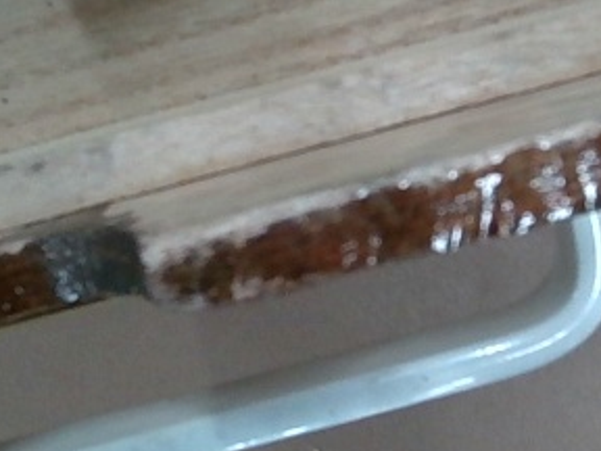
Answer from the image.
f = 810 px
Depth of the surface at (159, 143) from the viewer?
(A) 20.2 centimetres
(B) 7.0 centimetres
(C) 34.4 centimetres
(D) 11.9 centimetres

(D) 11.9 centimetres

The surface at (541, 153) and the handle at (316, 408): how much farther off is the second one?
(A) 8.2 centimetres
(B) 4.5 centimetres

(B) 4.5 centimetres

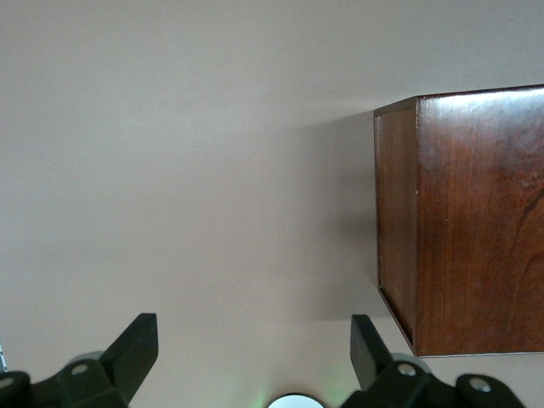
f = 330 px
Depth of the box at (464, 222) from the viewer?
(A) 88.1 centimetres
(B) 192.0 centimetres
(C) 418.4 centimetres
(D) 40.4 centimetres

(D) 40.4 centimetres

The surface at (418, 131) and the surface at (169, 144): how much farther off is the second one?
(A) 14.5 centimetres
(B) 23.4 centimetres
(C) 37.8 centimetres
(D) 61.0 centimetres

(B) 23.4 centimetres

